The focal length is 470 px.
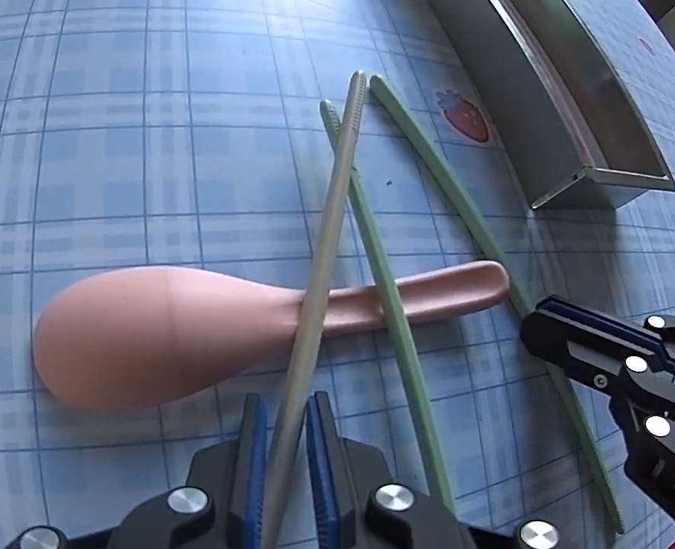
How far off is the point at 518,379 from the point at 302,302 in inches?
3.68

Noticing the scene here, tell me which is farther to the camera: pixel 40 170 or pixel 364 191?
pixel 364 191

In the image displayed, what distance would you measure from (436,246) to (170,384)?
10.8 cm

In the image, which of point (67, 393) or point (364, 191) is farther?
point (364, 191)

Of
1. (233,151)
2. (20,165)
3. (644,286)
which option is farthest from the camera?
(644,286)

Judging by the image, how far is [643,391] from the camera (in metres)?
0.121

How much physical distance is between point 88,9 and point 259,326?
153mm

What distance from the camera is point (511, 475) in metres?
0.154

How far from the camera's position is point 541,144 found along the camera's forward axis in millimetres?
191

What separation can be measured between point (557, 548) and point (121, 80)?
186 millimetres

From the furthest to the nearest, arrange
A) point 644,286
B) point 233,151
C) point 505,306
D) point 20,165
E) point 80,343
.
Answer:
point 644,286, point 505,306, point 233,151, point 20,165, point 80,343

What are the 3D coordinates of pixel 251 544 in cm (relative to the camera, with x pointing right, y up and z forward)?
(-1.4, -4.6, 7.1)

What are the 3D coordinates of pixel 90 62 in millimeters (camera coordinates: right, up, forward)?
(-90, 81, 147)

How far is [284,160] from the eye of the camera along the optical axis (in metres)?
0.162

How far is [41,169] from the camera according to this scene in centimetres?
12.7

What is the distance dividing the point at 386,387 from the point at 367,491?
0.209 ft

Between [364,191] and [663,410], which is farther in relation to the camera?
[364,191]

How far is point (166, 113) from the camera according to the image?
0.152 metres

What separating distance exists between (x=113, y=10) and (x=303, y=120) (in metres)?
0.096

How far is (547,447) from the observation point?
6.49 inches

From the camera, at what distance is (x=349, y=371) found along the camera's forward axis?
144 millimetres

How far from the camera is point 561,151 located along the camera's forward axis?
0.591 ft

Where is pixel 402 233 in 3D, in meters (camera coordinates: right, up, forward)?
(0.024, 0.015, 0.171)
